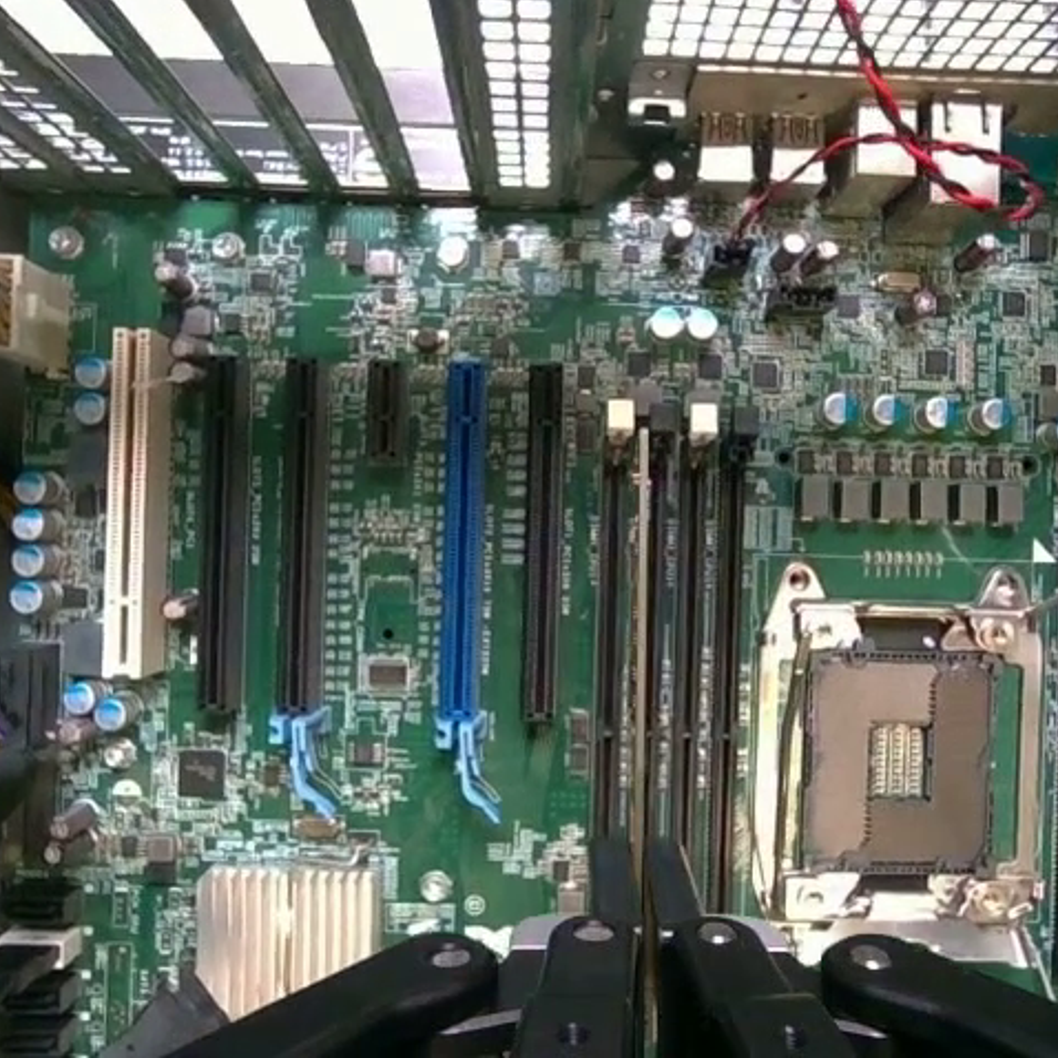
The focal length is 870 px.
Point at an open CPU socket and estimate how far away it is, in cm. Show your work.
Pixel: (895, 751)
Edges: (751, 762), (1038, 768)
Span in pixels = √((1038 − 751)² + (768 − 762)²) = 287 px
Real span ≈ 7.8 cm
Depth = focal length × real span ÷ span in pixels = 870 × 7.8 ÷ 287 = 23.6 cm
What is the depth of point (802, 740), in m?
0.231
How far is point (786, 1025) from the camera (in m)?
0.085
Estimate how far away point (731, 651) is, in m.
0.226
